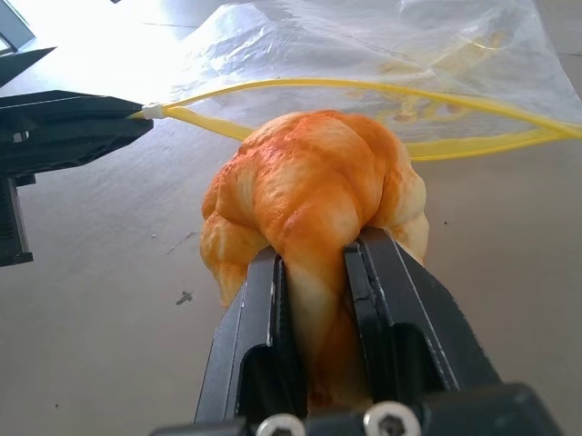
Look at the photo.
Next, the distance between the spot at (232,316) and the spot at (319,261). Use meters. approximately 0.020 meters
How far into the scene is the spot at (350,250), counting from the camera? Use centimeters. approximately 7.4 centimeters
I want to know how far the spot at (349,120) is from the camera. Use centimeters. approximately 9.6 centimeters
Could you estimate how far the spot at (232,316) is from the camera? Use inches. approximately 2.6 inches
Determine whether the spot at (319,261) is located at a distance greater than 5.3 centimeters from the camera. yes
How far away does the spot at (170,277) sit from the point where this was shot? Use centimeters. approximately 19.0 centimeters
